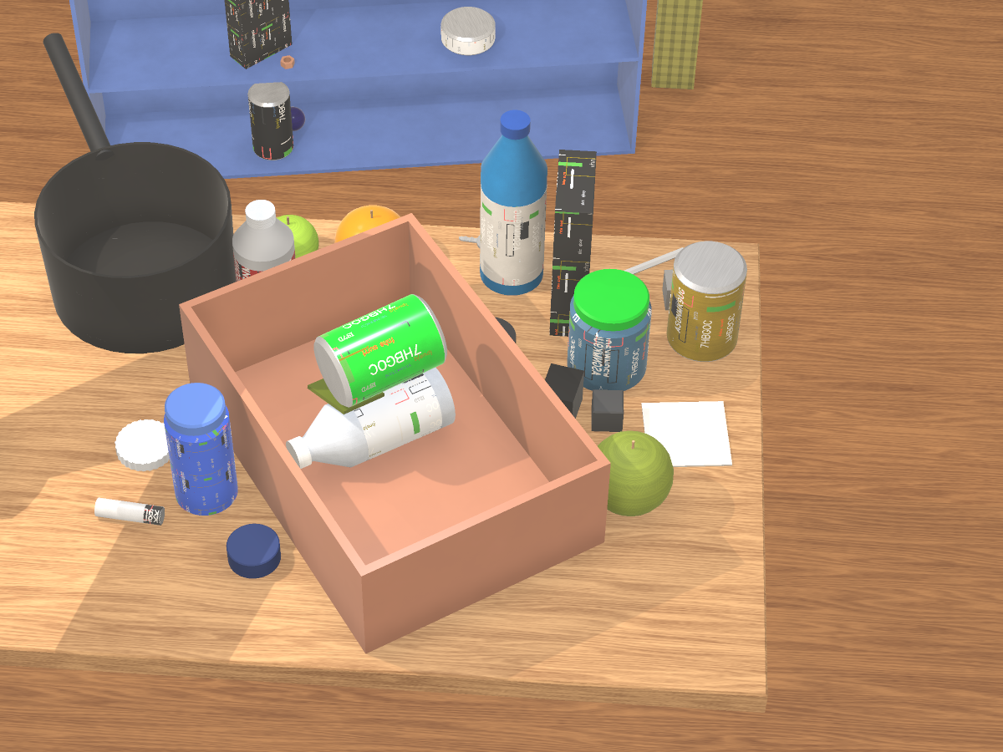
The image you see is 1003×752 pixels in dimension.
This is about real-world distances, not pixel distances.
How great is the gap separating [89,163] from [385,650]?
2.105 feet

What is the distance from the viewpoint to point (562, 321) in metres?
2.283

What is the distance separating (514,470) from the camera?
2177 mm

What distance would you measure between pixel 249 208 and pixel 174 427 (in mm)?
285

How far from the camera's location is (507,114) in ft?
7.234

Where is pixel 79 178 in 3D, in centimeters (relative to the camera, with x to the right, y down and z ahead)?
(-44.3, -20.8, 231.9)

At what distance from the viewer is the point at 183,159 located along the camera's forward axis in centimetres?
232.2

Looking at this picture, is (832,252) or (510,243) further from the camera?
(832,252)

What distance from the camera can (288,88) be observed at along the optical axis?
143.29 inches

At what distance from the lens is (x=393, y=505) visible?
214.6cm

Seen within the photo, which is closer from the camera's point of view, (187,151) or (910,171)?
(187,151)

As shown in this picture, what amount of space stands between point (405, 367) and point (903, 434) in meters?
1.311

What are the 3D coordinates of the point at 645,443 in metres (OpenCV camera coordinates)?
(0.138, 0.064, 2.109)

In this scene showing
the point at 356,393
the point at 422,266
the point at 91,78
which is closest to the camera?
the point at 356,393

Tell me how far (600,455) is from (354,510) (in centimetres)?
26.1

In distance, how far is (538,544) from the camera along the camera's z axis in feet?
6.767

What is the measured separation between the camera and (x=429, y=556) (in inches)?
77.93
